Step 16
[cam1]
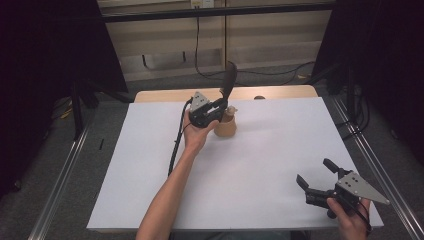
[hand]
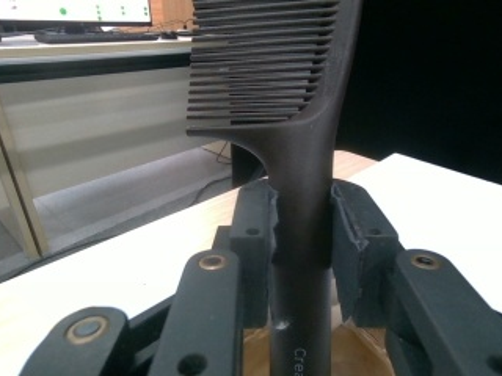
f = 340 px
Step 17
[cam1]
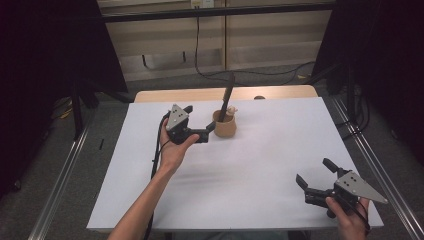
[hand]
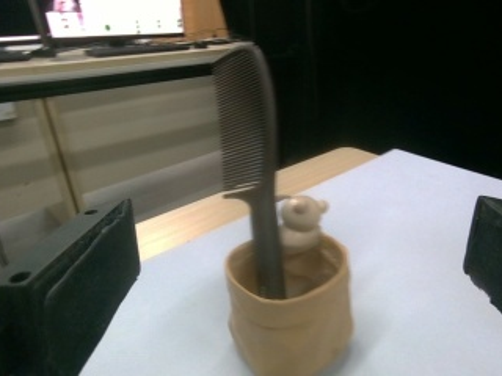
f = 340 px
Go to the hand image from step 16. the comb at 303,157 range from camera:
0.083 m.
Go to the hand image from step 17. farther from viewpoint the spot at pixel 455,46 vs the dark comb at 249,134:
The spot at pixel 455,46.
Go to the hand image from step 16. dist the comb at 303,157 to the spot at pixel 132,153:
1.430 m.
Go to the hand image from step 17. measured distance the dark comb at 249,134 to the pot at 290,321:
0.112 m.
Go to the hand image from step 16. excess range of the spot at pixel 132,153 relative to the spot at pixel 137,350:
1.356 m.
